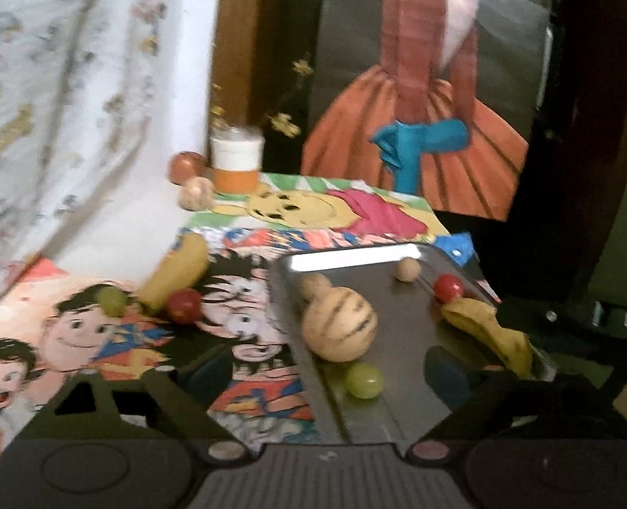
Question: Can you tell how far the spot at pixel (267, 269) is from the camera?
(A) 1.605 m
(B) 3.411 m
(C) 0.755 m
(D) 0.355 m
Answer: D

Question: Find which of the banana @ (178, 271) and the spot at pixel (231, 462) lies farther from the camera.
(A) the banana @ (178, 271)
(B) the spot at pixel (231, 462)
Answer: A

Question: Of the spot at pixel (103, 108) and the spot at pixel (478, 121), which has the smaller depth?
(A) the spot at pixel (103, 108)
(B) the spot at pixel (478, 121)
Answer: A

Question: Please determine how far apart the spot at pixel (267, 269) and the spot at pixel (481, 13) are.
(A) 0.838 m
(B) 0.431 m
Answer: A

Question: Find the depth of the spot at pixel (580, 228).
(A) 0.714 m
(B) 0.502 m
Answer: A

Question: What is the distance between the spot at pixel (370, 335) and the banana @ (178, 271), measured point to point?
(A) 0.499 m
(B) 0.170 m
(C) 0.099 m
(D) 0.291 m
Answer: B

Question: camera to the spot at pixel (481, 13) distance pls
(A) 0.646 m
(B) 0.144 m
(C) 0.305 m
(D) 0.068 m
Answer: A

